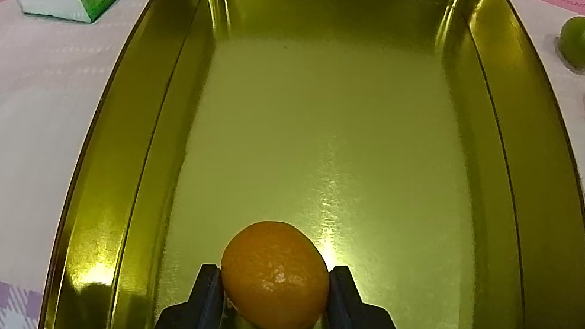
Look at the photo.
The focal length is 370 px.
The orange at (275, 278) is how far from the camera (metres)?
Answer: 0.103 metres
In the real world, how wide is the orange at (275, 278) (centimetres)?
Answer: 3.6 centimetres
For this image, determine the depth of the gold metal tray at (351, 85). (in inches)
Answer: 7.1 inches
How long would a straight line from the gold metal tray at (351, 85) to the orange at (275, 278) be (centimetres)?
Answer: 11.7 centimetres
